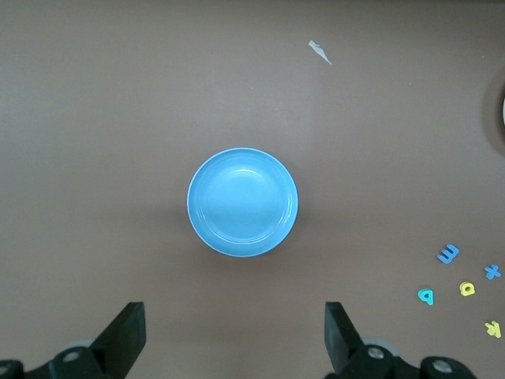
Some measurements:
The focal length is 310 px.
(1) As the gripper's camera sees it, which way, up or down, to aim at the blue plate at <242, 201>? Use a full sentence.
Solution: To point straight at the blue plate at <242, 201>, the robot's hand shifts in its camera picture up.
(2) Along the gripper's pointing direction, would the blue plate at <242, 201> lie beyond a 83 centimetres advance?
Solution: No.
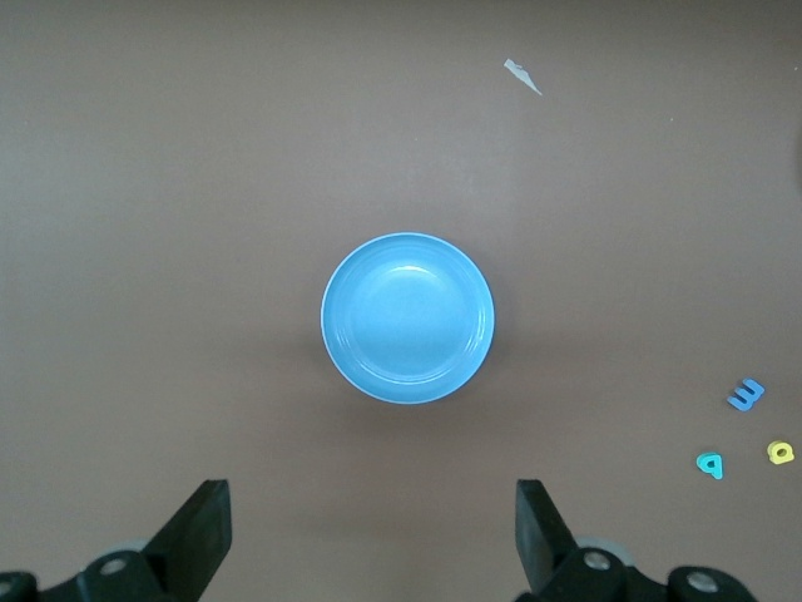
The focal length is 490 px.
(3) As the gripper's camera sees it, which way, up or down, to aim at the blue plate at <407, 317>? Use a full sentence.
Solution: To point straight at the blue plate, the robot's hand shifts in its camera picture up.
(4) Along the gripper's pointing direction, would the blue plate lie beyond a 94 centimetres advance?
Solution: No.
